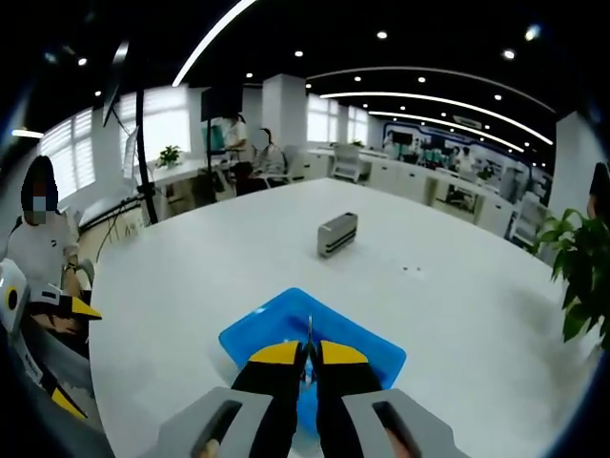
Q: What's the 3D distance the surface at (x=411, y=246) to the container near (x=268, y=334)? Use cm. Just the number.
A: 40.6
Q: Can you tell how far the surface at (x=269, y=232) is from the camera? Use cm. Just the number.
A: 51.0
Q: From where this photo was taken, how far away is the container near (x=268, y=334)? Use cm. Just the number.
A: 24.3
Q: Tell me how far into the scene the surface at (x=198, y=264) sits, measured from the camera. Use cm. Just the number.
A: 37.5
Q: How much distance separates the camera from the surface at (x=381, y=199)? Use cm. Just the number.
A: 80.9
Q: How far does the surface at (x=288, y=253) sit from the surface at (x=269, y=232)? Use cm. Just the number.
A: 11.3
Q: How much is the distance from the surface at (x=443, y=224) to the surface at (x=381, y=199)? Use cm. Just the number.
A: 29.1
